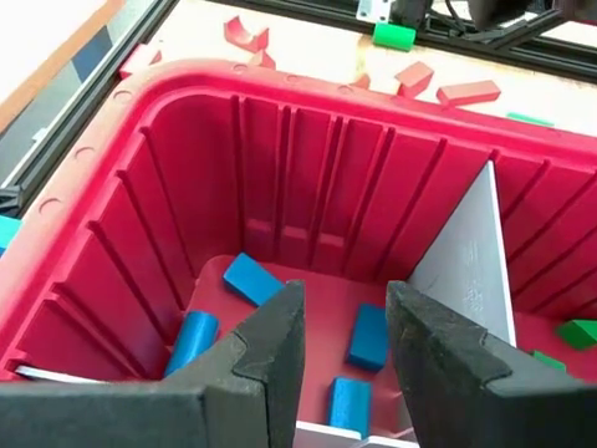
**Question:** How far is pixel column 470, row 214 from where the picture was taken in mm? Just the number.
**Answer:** 251

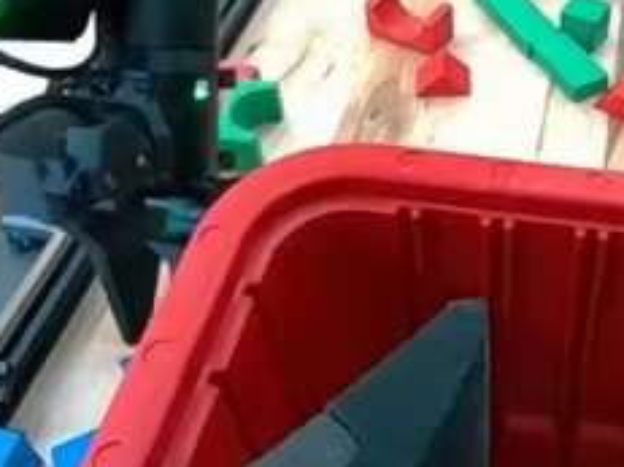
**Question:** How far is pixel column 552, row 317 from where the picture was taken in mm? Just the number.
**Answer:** 320

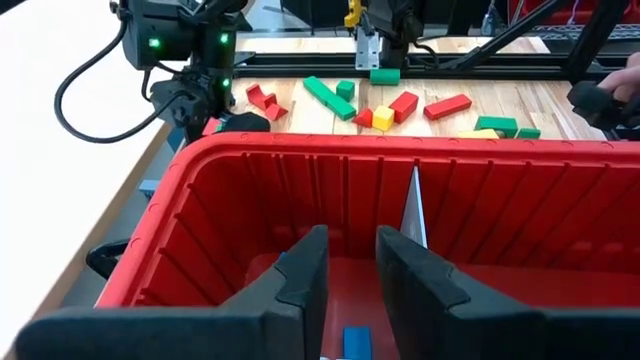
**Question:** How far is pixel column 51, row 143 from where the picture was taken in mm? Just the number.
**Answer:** 570

